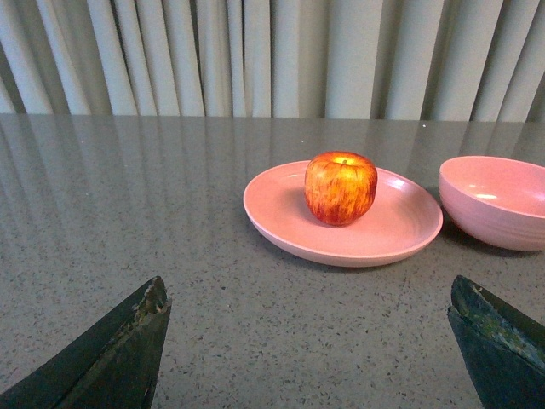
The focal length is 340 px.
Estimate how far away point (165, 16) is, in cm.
61.9
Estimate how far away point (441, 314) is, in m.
0.245
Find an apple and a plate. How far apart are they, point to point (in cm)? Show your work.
Apple: pixel (341, 188), depth ~ 30.2 cm
Plate: pixel (282, 204), depth ~ 36.9 cm
Offset in the image plane ~ 5.2 cm
Depth offset = 36.9 - 30.2 = 6.7 cm
Total distance = sqrt(offset in the image plane**2 + depth offset**2) = sqrt(5.2**2 + 6.7**2) = 8.5 cm
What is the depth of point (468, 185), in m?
0.373
